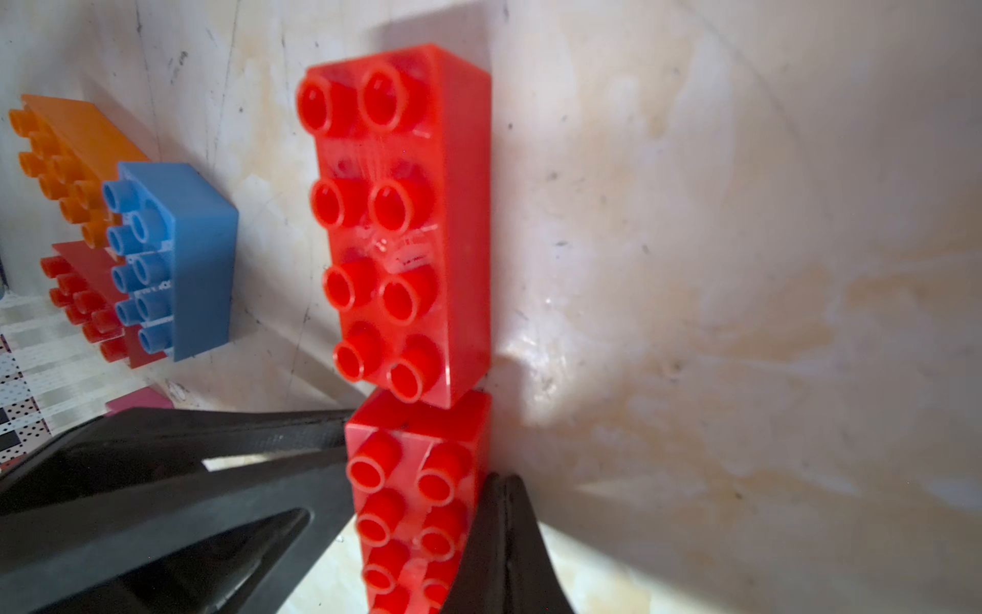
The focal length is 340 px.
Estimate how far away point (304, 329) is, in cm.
12.6
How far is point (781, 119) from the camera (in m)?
0.06
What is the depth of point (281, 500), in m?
0.09
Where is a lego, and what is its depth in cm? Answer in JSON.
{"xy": [394, 111], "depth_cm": 6.2}
